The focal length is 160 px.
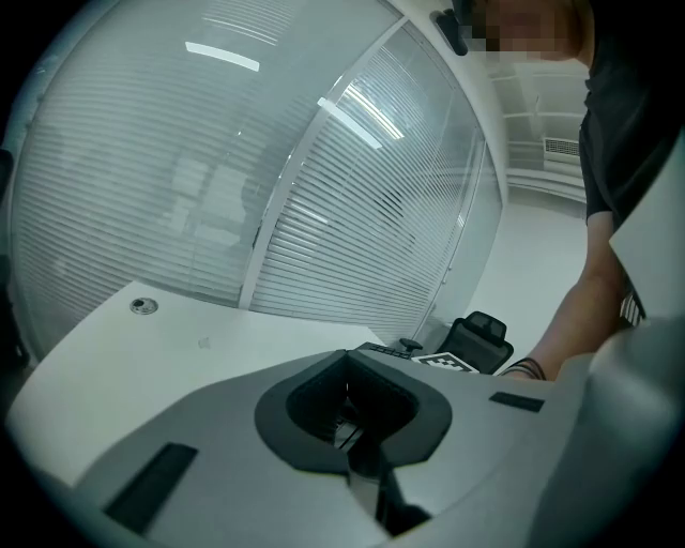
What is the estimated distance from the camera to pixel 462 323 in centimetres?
101.4

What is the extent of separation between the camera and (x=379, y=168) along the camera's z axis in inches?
19.41

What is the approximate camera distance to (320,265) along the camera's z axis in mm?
512

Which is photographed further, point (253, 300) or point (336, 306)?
point (336, 306)

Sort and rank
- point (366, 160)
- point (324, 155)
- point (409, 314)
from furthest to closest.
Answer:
point (409, 314) > point (366, 160) > point (324, 155)

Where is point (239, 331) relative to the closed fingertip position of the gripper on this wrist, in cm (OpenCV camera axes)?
(-25.1, 8.1, 21.7)

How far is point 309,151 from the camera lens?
1.227 ft

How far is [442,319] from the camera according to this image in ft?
3.971

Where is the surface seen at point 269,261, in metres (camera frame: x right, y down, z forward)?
(-0.207, -0.034, 0.427)

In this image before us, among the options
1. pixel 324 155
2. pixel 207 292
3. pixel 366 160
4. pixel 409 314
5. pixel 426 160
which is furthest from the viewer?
pixel 409 314

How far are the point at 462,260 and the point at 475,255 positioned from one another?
300 millimetres

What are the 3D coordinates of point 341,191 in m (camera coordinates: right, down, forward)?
(-0.004, -0.253, 0.460)

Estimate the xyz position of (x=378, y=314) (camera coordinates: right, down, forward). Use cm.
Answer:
(16.5, 19.1, 74.0)

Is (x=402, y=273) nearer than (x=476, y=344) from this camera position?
Yes

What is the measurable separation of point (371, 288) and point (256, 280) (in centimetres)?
43.7

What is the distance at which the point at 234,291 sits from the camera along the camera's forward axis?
40.2 cm

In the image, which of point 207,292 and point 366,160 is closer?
point 207,292

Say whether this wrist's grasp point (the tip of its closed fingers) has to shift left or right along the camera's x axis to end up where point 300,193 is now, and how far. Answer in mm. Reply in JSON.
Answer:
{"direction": "left", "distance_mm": 126}

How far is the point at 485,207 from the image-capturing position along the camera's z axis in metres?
1.040

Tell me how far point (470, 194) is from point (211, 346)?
1.426 metres

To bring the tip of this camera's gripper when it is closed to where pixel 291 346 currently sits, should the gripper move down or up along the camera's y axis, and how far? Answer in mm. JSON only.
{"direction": "down", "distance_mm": 125}

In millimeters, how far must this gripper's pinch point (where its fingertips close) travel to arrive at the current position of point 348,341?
419

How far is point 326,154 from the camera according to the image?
0.400 metres

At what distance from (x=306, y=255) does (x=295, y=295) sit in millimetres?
136

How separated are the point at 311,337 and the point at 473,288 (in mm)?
1780

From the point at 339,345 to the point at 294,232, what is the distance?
0.354 meters

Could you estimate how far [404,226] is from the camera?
2.085 ft
